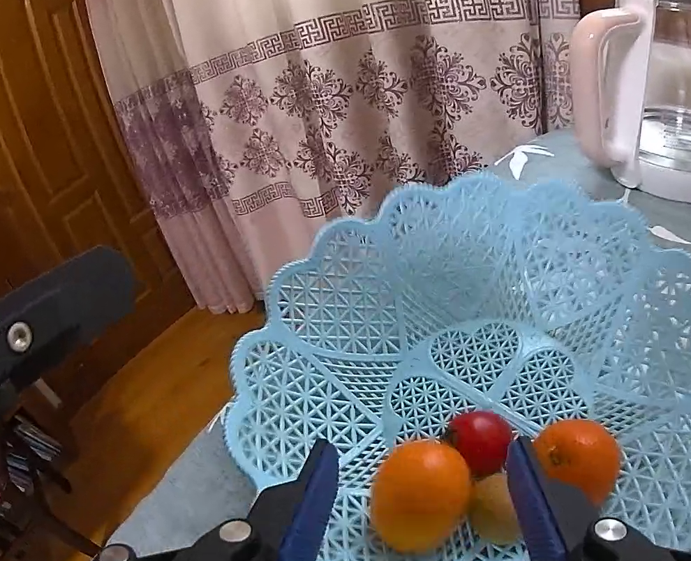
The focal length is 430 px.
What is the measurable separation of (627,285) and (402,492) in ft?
0.50

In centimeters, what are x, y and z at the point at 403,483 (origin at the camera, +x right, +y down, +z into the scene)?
(1.8, 6.8, 13.1)

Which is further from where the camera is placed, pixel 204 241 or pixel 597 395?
pixel 204 241

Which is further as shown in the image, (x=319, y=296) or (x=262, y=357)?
(x=319, y=296)

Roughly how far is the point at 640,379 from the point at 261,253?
119.9cm

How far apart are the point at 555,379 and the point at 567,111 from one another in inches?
18.83

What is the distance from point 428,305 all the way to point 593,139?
19.3 centimetres

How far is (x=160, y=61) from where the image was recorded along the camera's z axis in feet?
3.67

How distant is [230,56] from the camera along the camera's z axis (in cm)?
98.1

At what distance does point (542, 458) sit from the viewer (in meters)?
0.14

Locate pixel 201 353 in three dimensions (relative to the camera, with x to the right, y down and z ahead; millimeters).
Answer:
(-552, 258, 1550)

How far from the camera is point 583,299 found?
205 mm

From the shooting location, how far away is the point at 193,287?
162.1cm

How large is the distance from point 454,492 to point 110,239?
5.660 ft

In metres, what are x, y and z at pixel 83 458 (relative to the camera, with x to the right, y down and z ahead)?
(-1.029, 0.612, 1.309)

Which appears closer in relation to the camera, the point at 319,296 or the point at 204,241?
the point at 319,296

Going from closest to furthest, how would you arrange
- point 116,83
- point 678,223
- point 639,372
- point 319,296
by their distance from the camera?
point 639,372 → point 319,296 → point 678,223 → point 116,83

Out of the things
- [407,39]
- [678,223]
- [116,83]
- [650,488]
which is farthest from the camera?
[116,83]

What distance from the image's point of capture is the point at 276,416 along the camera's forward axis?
18.5 centimetres

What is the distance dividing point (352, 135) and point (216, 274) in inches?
36.95

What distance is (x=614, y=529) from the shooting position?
58 mm

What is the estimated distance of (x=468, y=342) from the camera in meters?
0.23

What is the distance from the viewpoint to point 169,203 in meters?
1.38
